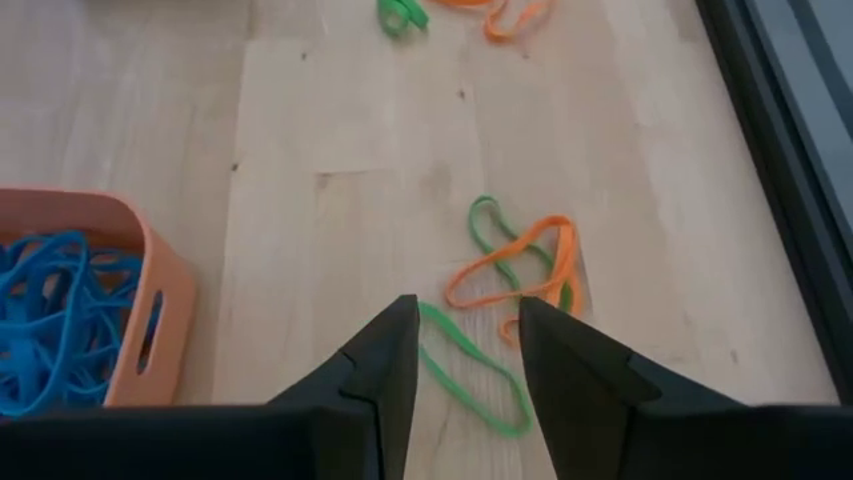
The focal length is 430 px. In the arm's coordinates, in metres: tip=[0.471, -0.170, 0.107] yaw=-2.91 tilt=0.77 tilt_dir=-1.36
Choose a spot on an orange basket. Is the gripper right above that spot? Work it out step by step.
Orange basket: pixel (36, 211)
Where the gripper would land: (443, 369)
Error right in the picture ≈ -0.173 m
Error up in the picture ≈ 0.055 m
Picture right, in the arm's axes = (cos(yaw), sin(yaw)) = (cos(-2.91), sin(-2.91)) = (-0.973, -0.230)
Picture up, in the arm's axes = (-sin(yaw), cos(yaw)) = (0.230, -0.973)
Move = error right × picture right + error up × picture up = -0.173 × (-0.973, -0.230) + 0.055 × (0.230, -0.973) = (0.181, -0.014) m
Target = tip + move = (0.471, -0.170) + (0.181, -0.014) = (0.652, -0.184) m
Length of the move = √(0.181² + (-0.014)²) = 0.182 m
Lined up (within 0.02 m)? 0.182 ≥ 0.02, so no
